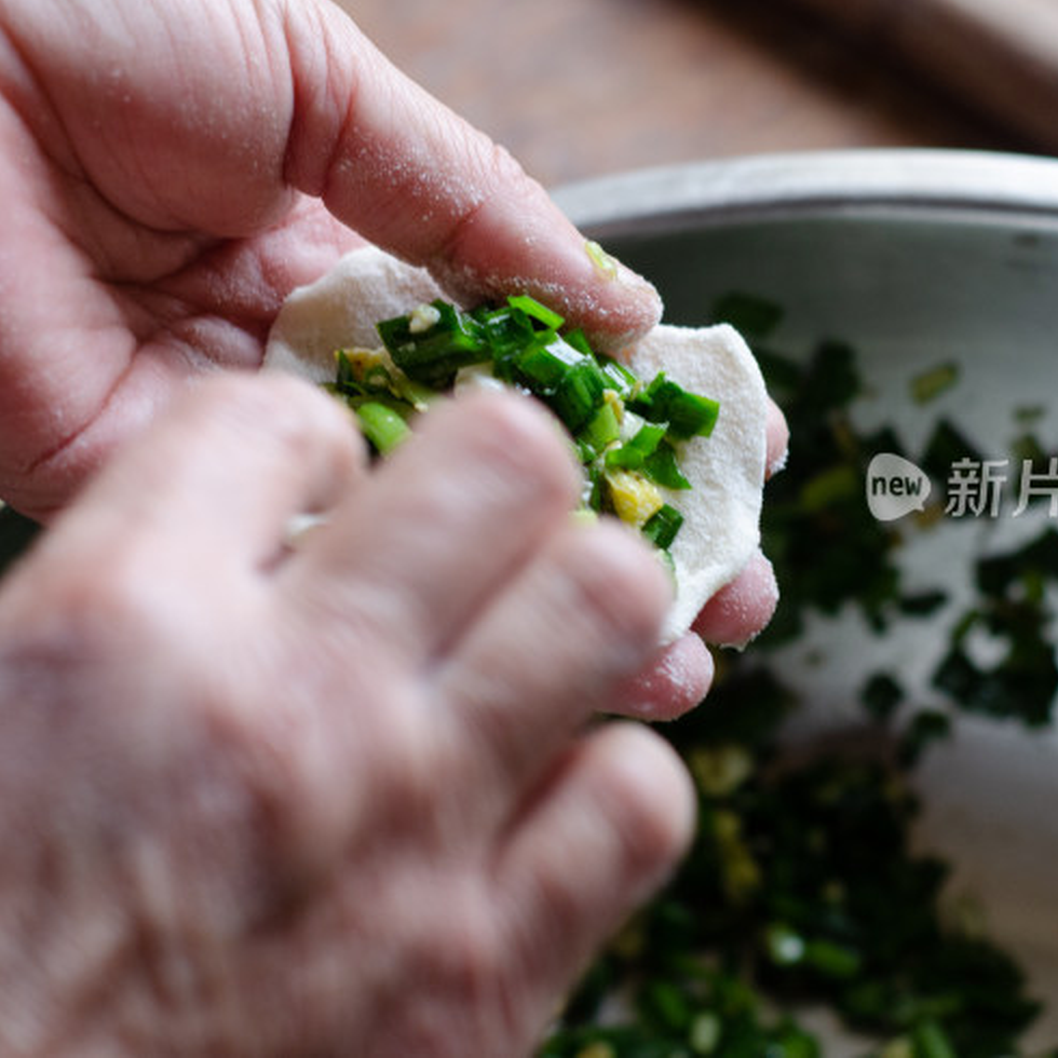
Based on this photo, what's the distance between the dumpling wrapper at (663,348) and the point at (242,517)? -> About 124mm
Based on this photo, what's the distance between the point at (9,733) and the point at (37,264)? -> About 105mm
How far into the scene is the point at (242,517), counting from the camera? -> About 245mm
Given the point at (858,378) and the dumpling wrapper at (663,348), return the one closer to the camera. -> The dumpling wrapper at (663,348)
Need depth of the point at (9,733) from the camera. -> About 238mm
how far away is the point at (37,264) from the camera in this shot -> About 321mm
